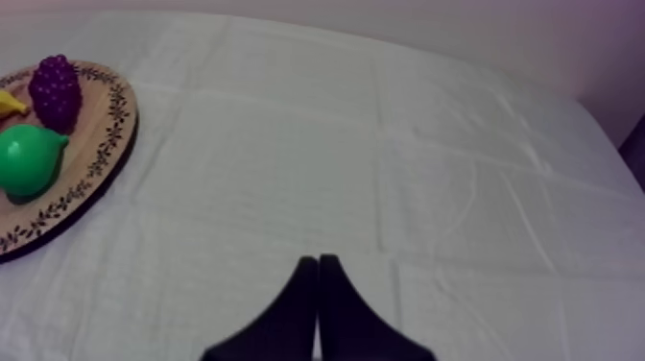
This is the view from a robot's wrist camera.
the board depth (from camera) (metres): 0.293
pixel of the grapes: (55,89)
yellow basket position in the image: Not found
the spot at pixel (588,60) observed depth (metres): 0.632
